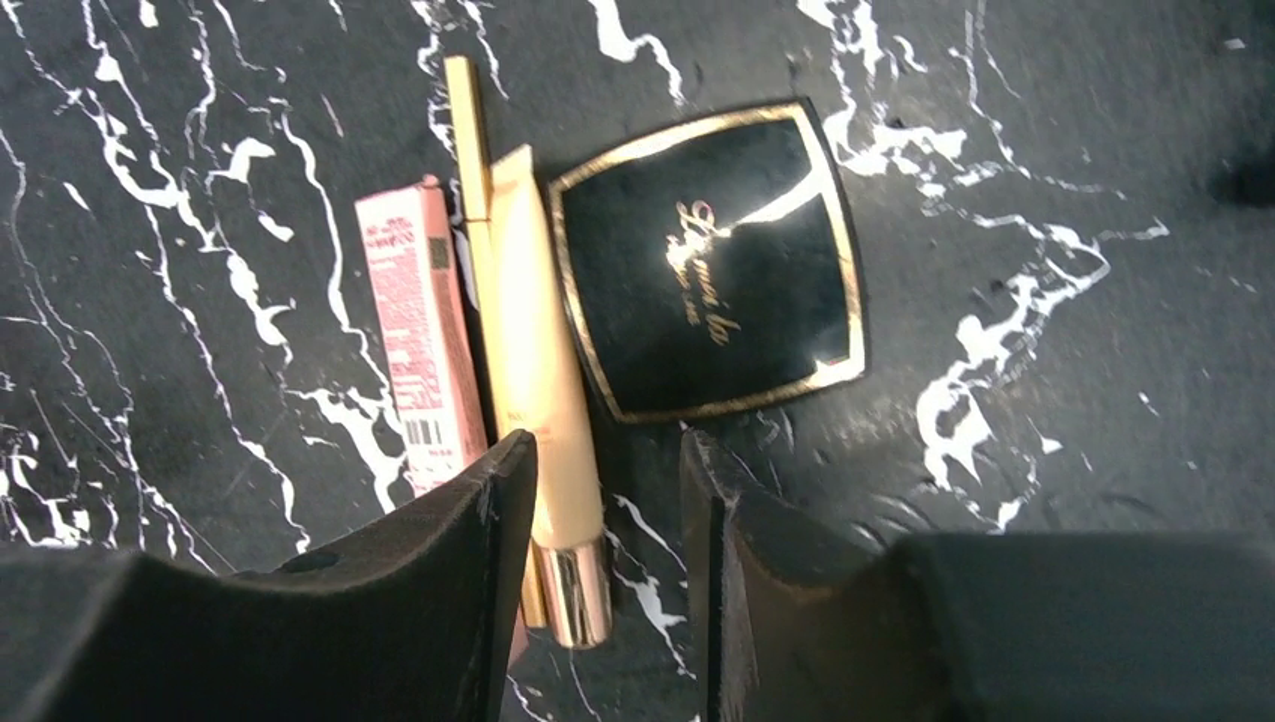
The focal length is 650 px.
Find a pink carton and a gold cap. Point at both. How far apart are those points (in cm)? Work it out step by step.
Pink carton: at (405, 229), depth ~ 16.0 cm
Gold cap: at (573, 567), depth ~ 16.5 cm
Difference across the image ~ 9.4 cm
Depth difference = 16.5 - 16.0 = 0.5 cm
Total distance = sqrt(difference across the image**2 + depth difference**2) = sqrt(9.4**2 + 0.5**2) = 9.4 cm
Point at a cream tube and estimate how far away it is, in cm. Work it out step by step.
Location: (546, 409)
Opposite edges: (504, 158), (585, 646)
Apparent span = sqrt((585 - 504)**2 + (646 - 158)**2) = 495 px
True span ~ 12.6 cm
Depth = focal length * true span / apparent span = 650 * 12.6 / 495 = 16.5 cm
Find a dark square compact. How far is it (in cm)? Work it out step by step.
Location: (701, 217)
Opposite edges: (565, 300), (851, 234)
Apparent span = sqrt((851 - 565)**2 + (300 - 234)**2) = 294 px
True span ~ 6.6 cm
Depth = focal length * true span / apparent span = 650 * 6.6 / 294 = 14.6 cm
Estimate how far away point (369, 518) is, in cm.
19.6
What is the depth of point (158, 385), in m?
0.202
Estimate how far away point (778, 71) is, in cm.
15.2
